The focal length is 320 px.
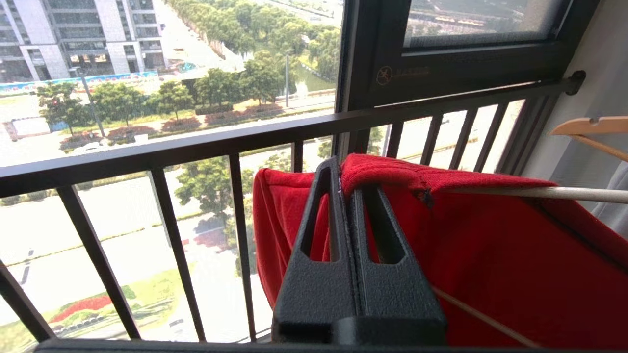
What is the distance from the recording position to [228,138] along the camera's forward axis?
53.1 centimetres

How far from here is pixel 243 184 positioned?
635 mm

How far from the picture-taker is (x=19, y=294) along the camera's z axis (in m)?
0.532

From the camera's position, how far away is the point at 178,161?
51.3cm

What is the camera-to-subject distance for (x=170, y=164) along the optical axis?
0.512 meters

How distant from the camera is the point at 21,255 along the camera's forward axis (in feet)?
1.642

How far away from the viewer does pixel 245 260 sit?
736 millimetres

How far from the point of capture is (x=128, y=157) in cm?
47.6
